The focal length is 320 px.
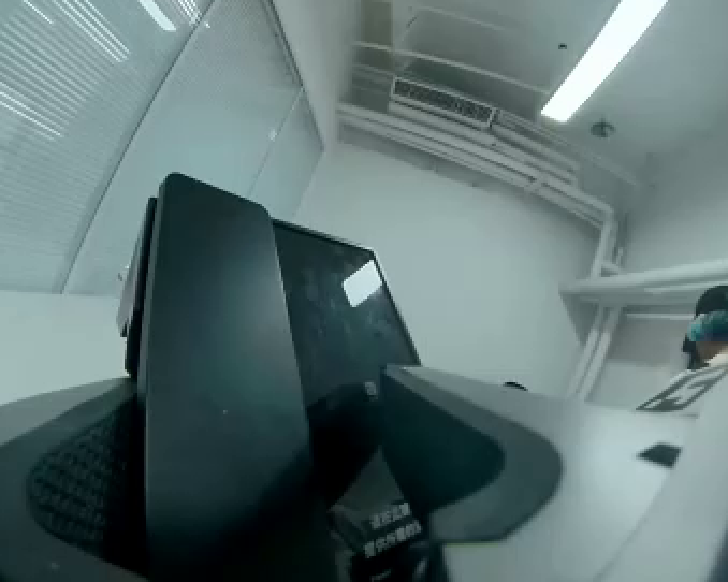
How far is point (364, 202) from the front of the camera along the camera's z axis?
3323 mm

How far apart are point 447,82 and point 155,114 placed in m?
2.935

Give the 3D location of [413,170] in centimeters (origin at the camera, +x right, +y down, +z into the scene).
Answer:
(57.5, -126.6, 343.4)

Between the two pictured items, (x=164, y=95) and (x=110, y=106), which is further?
(x=164, y=95)

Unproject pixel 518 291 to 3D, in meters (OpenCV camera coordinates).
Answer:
(1.613, 0.037, 3.487)

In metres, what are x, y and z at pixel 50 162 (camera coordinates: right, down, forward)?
(-0.914, -0.353, 0.610)

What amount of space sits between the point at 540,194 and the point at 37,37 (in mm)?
3771

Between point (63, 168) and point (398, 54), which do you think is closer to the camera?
point (63, 168)

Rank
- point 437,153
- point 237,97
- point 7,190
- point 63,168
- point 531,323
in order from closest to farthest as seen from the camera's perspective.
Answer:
point 7,190 → point 63,168 → point 237,97 → point 437,153 → point 531,323

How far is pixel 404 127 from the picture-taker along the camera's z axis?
9.607 ft

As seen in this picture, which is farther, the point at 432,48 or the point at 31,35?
the point at 432,48

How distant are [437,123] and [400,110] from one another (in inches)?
14.22

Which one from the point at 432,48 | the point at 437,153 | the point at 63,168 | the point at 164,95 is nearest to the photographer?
the point at 63,168

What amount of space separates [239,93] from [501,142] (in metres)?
2.447

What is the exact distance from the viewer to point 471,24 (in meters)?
2.128

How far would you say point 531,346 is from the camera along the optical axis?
136.24 inches

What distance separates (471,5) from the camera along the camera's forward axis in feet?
6.385

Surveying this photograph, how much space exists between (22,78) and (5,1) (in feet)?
0.698

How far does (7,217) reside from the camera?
0.548 metres

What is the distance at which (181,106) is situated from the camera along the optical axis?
102.7 cm

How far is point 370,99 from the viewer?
3159mm

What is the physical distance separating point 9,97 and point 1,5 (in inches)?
9.69

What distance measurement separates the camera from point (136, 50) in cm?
69.0
